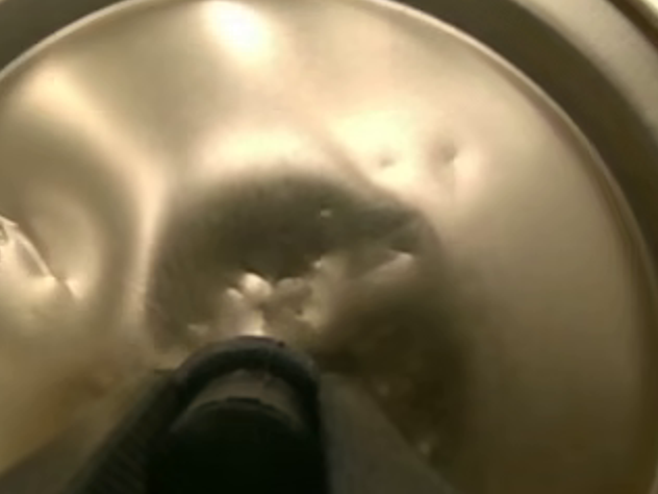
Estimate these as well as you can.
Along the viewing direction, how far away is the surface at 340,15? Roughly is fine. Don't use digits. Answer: Fifteen centimetres
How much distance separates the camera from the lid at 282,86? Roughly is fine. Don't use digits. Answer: Fifteen centimetres
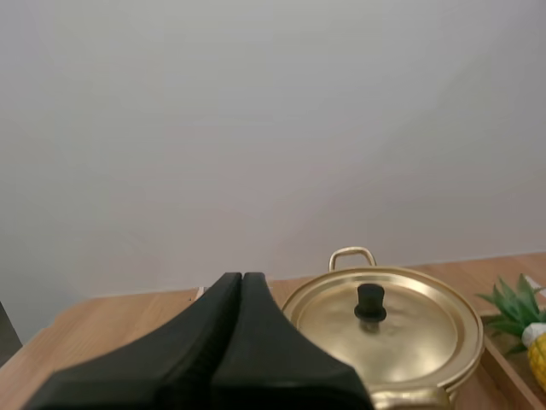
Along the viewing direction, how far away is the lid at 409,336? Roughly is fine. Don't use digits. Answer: Twenty-six centimetres
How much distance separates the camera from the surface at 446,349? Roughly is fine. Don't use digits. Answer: Twenty-five centimetres
